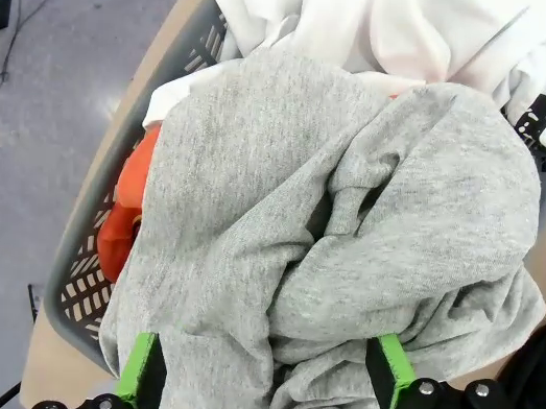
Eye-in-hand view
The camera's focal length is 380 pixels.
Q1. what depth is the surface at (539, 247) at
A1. ~300 millimetres

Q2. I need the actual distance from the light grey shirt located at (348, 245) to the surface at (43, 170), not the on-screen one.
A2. ~1382 millimetres

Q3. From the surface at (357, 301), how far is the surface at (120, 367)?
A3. ~127 millimetres

